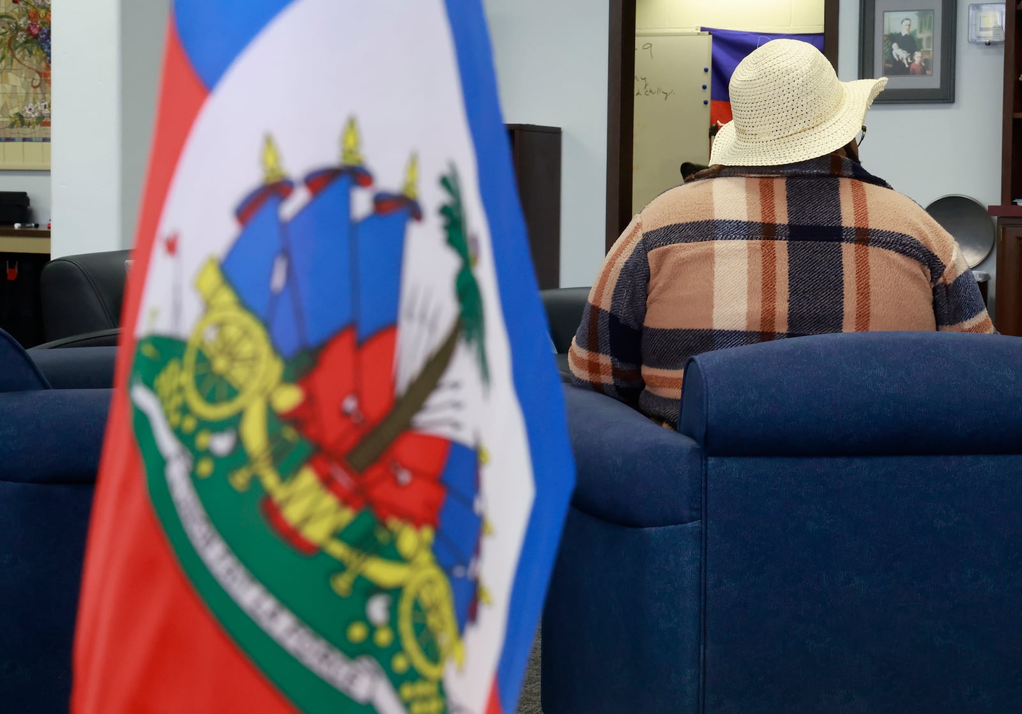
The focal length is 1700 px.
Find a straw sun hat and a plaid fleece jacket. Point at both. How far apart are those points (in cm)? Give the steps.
Straw sun hat: at (789, 107), depth: about 285.4 cm
Plaid fleece jacket: at (764, 275), depth: about 271.8 cm
Difference in the image plane: about 29.4 cm
Depth difference = 285.4 - 271.8 = 13.6 cm
Distance = sqrt(difference in the image plane^2 + depth difference^2) = sqrt(29.4^2 + 13.6^2) = 32.4 cm
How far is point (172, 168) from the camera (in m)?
1.586
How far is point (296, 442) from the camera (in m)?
1.560
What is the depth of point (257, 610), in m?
1.553
